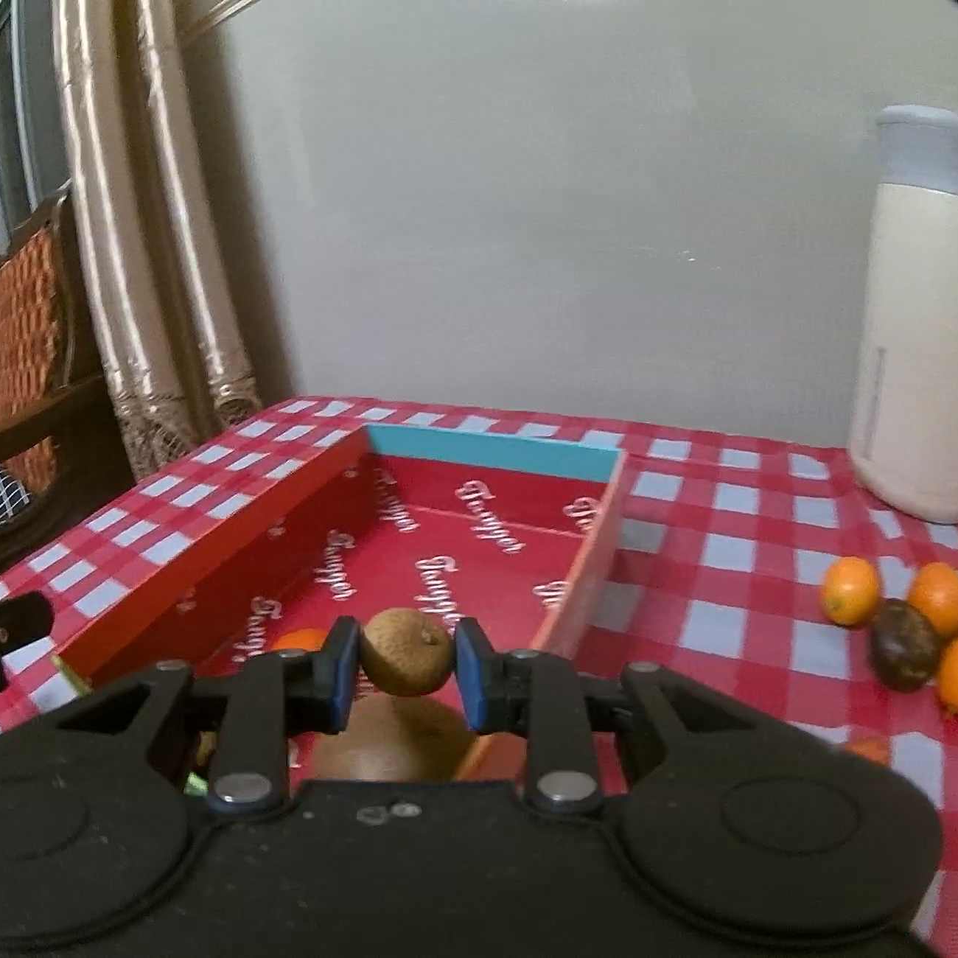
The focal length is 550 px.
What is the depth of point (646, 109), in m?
0.33
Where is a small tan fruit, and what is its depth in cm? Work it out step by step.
Location: (406, 650)
Endpoints: (407, 608), (407, 696)
Span in the image = 696 - 608 = 88 px
Physical span ~ 2.1 cm
Depth = focal length * physical span / span in the image = 550 * 2.1 / 88 = 13.1 cm
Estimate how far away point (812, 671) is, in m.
0.18
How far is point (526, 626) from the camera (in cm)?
24.7
